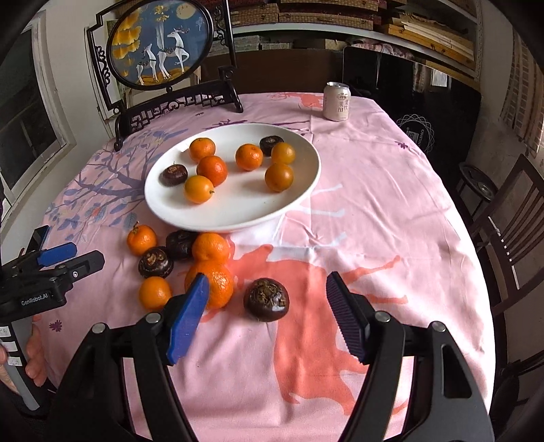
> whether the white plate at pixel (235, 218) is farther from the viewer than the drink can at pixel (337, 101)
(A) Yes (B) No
B
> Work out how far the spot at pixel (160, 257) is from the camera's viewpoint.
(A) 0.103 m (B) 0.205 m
B
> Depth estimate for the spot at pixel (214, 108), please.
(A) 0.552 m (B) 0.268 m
A
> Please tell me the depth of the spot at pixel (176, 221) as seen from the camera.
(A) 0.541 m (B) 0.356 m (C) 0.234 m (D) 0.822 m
C
